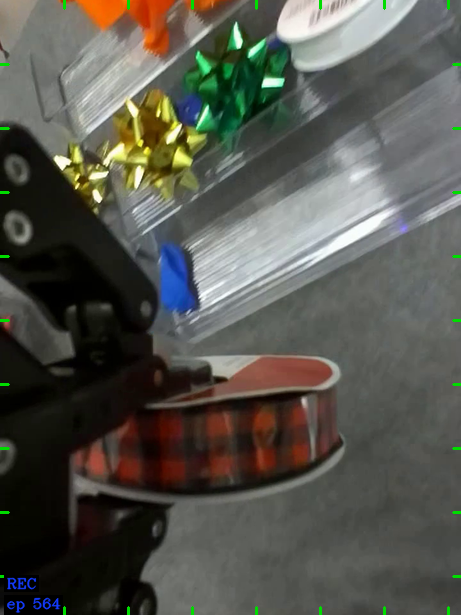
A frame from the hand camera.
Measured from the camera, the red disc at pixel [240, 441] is 5.0 inches away.
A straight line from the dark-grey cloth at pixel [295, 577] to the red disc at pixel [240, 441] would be 7.7 inches long.
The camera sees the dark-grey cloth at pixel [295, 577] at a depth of 10.7 inches.
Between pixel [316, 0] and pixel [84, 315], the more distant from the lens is pixel [316, 0].
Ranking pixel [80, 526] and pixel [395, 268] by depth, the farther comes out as pixel [395, 268].
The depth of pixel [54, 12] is 21.8 inches.
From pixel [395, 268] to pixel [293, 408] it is 7.2 inches.
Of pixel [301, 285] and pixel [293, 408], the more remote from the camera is pixel [301, 285].
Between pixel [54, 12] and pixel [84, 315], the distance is 22.4 inches.
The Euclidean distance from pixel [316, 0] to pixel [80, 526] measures 11.4 inches.
